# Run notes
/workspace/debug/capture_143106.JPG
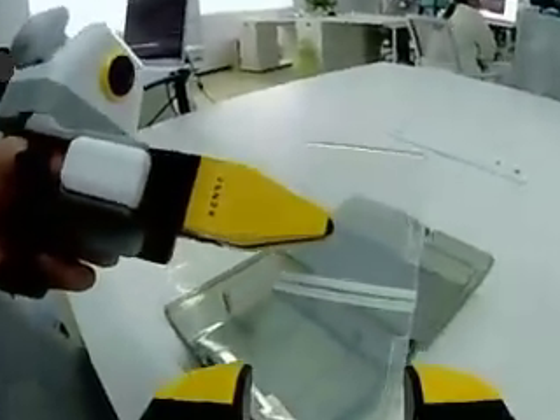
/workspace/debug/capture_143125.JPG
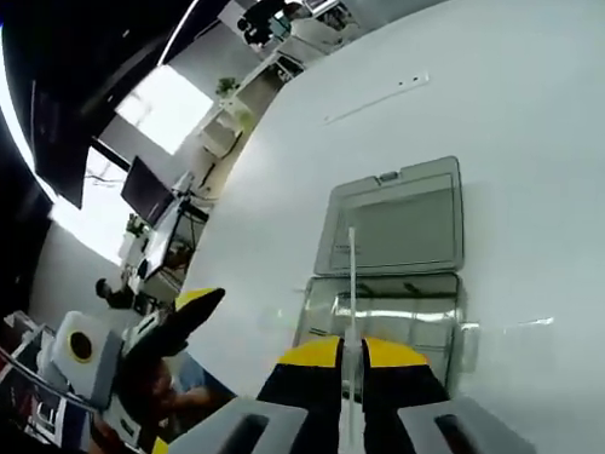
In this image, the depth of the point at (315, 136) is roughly 56.4cm.
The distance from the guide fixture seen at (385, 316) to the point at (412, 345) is 4.4cm.
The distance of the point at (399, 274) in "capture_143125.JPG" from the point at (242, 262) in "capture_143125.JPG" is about 37.3cm.
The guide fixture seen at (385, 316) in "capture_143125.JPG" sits 23.9cm from the camera.
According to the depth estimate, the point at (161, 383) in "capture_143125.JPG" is 19.0cm from the camera.
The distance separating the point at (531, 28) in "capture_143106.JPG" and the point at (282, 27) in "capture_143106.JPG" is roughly 391.5cm.
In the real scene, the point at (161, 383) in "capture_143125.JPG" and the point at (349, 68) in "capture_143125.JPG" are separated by 85.7cm, point to point.
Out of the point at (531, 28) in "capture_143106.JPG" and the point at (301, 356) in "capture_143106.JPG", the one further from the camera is the point at (531, 28) in "capture_143106.JPG".
